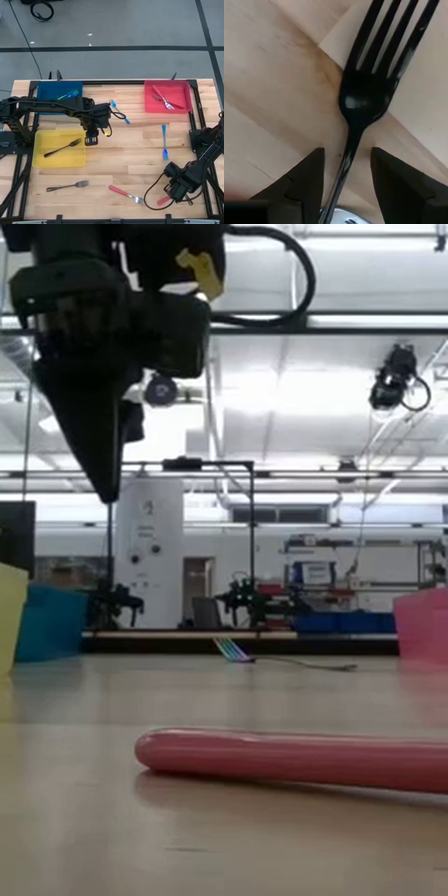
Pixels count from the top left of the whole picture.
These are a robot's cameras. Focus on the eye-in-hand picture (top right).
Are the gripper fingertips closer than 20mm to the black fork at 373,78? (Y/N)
N
